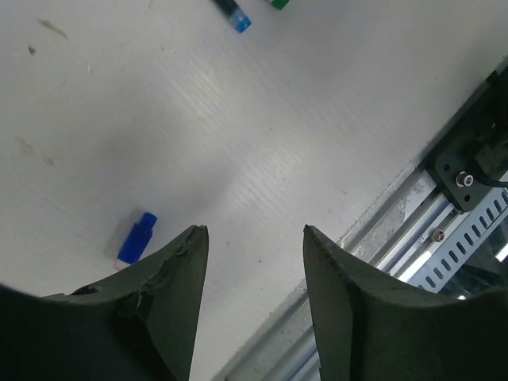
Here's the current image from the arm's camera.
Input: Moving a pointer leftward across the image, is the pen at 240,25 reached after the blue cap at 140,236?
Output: no
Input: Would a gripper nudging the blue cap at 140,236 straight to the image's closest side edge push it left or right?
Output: left
